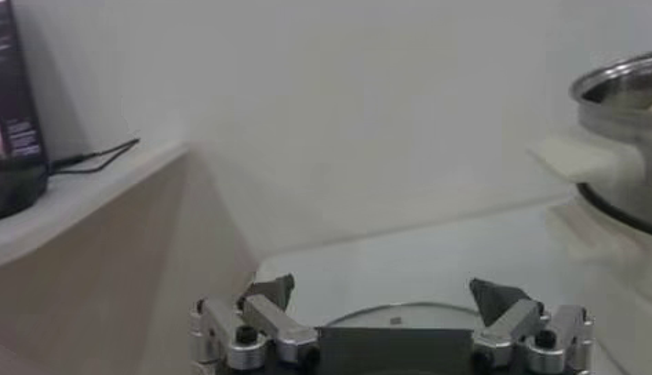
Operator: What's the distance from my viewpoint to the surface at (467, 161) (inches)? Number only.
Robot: 24.9
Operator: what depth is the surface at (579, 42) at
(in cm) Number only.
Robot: 55.4
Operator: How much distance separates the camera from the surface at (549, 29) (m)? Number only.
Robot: 0.555
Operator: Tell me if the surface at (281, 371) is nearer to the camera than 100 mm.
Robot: Nope
